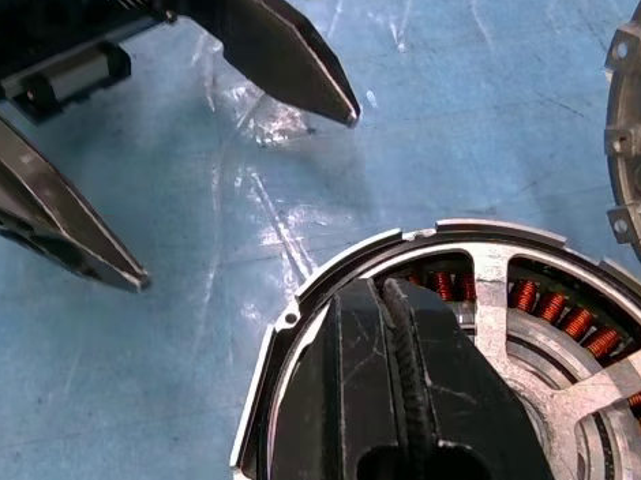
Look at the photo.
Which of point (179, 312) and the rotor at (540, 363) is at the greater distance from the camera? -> Point (179, 312)
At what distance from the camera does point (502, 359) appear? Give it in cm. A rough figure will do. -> 11 centimeters
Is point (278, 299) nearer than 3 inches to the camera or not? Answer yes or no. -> No
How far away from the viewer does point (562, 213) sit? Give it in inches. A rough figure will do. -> 7 inches
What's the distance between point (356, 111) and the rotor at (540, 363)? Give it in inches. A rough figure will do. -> 3 inches
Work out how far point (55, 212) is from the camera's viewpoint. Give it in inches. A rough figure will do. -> 4 inches
